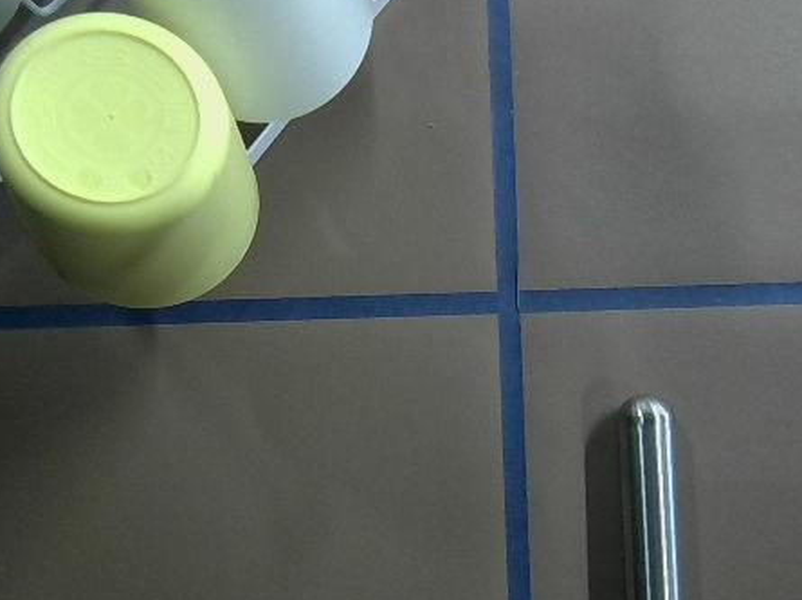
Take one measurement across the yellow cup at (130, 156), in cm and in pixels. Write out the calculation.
Real size ≈ 5.7 cm
Edge pixels: (17, 206), (229, 114)
Size in pixels = √((229 − 17)² + (206 − 114)²) = 231 px
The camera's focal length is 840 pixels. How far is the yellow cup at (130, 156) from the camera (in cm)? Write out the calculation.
Distance = focal length × real size ÷ size in pixels = 840 × 5.7 ÷ 231 = 20.7 cm
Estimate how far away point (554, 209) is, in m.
0.37
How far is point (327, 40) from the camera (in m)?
0.26
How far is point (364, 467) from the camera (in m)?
0.36
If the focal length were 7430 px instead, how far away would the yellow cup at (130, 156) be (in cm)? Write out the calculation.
Distance = focal length × real size ÷ size in pixels = 7430 × 5.7 ÷ 231 = 183.3 cm
